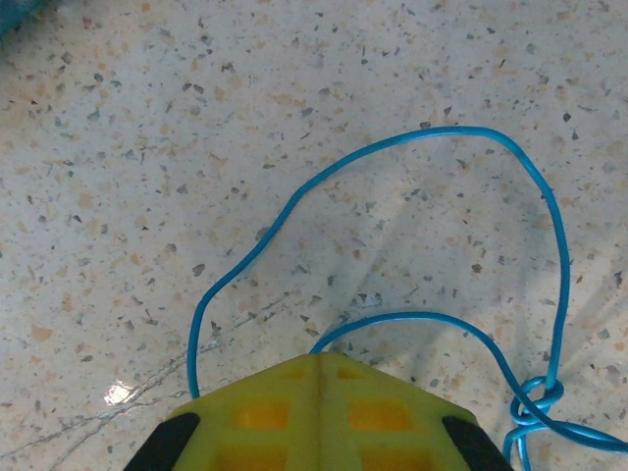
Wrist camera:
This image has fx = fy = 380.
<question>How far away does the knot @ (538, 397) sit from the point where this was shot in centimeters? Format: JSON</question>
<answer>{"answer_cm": 9.4}</answer>
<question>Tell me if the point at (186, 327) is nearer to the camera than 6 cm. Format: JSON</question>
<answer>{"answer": false}</answer>
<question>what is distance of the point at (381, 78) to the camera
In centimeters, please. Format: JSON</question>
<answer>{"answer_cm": 9.8}</answer>
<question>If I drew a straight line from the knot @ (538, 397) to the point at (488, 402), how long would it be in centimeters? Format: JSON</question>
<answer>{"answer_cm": 1.3}</answer>
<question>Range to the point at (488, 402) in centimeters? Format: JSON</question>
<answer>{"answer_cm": 9.4}</answer>
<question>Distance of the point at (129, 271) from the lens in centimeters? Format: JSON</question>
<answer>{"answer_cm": 9.6}</answer>
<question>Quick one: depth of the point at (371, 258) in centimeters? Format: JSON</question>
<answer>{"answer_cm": 9.6}</answer>
